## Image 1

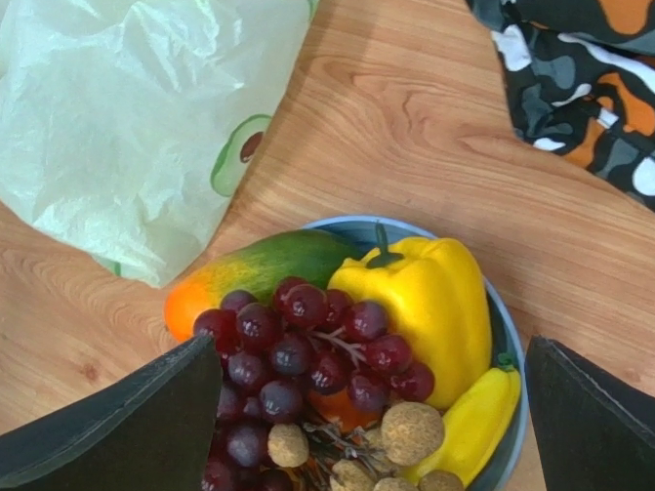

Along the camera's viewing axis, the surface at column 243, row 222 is 435 millimeters out.
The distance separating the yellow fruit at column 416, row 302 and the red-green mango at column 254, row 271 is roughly 96 millimeters.
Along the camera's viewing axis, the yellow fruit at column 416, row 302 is 300 millimeters out.
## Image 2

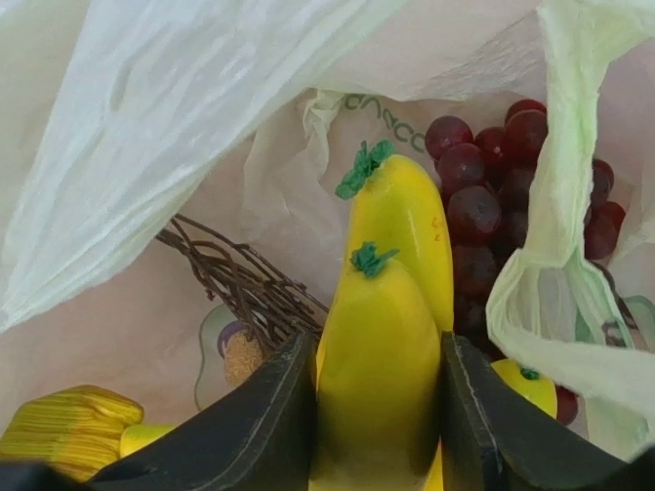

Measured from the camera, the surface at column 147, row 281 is 259 millimeters away.
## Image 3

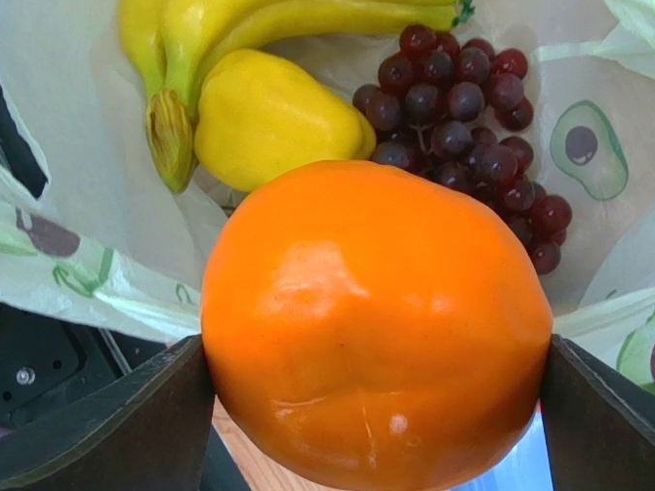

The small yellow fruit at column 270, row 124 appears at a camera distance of 320 millimeters.
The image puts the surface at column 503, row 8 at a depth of 359 millimeters.
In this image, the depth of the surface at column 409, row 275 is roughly 122 millimeters.
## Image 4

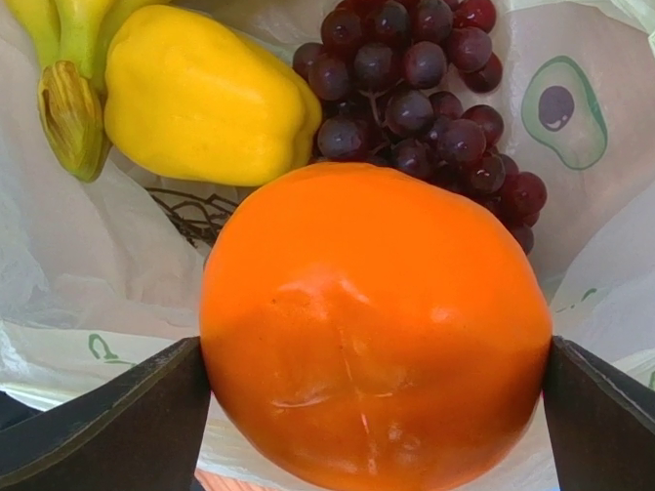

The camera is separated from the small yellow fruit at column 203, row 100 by 268 millimeters.
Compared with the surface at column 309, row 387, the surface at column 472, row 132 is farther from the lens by 143 millimeters.
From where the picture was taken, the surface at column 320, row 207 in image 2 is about 277 millimeters away.
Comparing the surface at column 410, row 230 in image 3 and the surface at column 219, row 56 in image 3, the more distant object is the surface at column 219, row 56 in image 3.
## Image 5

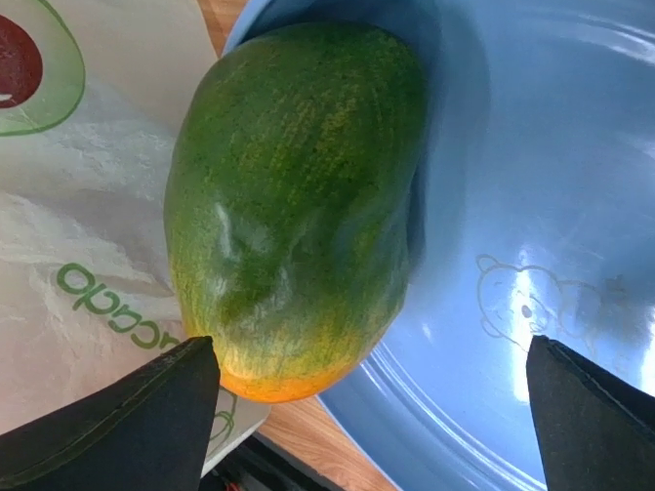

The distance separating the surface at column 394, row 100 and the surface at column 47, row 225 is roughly 99 millimeters.
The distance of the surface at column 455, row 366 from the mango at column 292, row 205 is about 98 millimeters.
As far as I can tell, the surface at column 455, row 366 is 199 millimeters from the camera.
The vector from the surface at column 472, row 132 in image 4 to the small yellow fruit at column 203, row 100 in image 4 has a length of 114 millimeters.
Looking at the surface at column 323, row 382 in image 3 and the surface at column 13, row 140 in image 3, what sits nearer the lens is the surface at column 323, row 382 in image 3.
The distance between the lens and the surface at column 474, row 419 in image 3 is 124 millimeters.
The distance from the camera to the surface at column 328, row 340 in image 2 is 128 millimeters.
